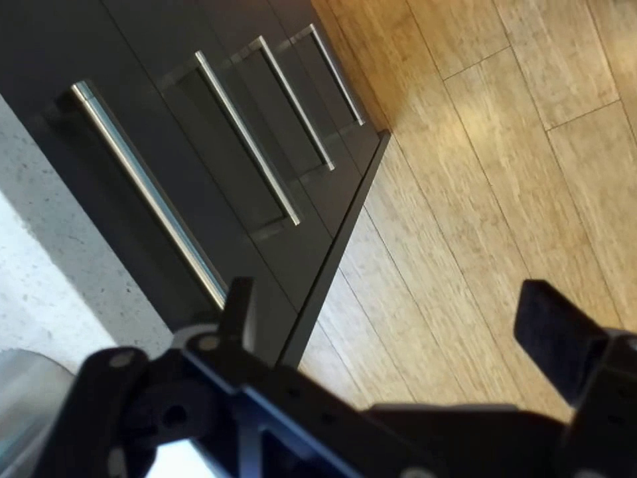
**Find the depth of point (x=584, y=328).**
It's roughly 13 centimeters from the lens.

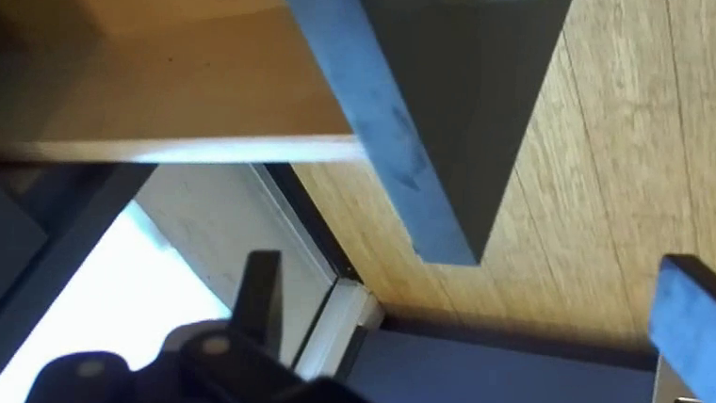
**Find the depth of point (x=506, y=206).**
It's roughly 129 centimeters from the lens.

